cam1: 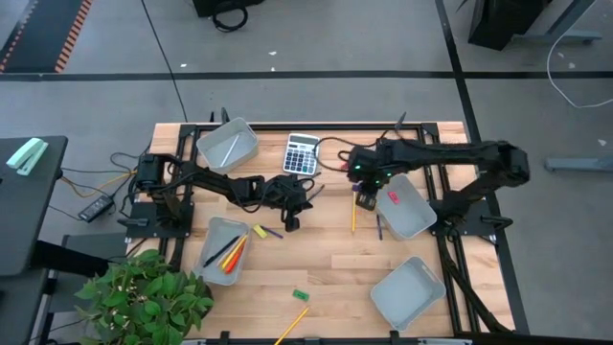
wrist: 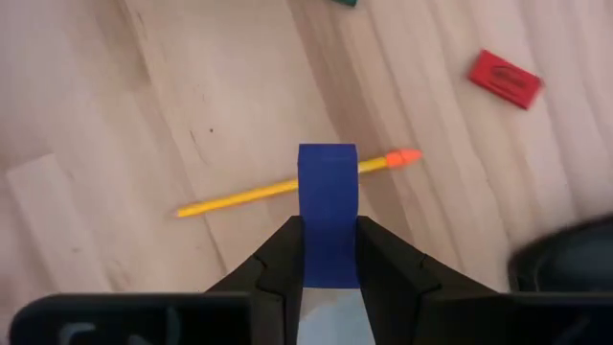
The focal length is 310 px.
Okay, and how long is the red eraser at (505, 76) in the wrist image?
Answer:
I'd put the red eraser at (505, 76) in the wrist image at 0.049 m.
